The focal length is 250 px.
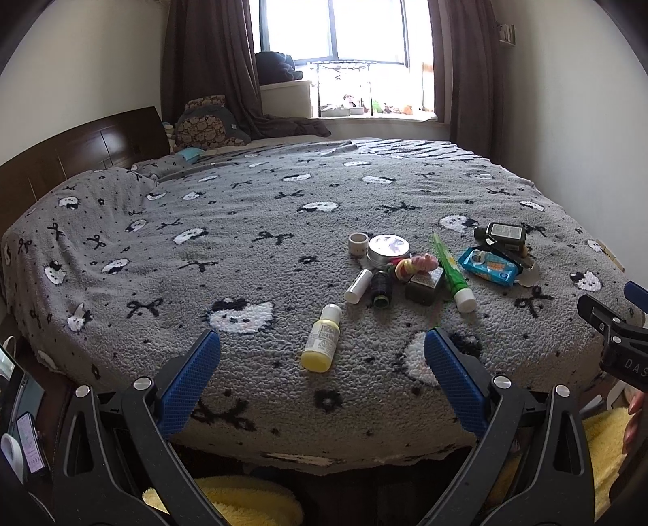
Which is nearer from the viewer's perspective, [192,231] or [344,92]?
[192,231]

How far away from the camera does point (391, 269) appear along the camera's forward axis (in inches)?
13.19

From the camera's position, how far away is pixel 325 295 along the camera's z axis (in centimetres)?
33.4

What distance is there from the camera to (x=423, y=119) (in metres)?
1.566

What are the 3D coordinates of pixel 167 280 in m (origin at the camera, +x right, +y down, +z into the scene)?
(-0.283, 0.036, 0.383)

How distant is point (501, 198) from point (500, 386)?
2.352 feet

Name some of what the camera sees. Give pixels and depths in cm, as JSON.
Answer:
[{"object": "yellow bottle", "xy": [321, 343], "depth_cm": 24.1}, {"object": "bed", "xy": [161, 251], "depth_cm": 47.5}]

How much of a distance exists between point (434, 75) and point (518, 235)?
1.770 m

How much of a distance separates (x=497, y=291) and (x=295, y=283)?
0.304m

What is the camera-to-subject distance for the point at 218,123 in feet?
4.708

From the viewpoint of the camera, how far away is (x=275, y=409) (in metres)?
0.223

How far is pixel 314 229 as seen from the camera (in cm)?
49.4

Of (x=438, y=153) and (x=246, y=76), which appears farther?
(x=246, y=76)

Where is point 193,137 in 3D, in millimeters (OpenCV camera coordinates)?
(-921, -863, 1427)

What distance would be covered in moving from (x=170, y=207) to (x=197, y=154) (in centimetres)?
80.6

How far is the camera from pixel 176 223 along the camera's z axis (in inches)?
23.44

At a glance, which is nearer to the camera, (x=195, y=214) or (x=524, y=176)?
(x=195, y=214)

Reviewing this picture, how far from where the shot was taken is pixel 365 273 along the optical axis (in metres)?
0.337
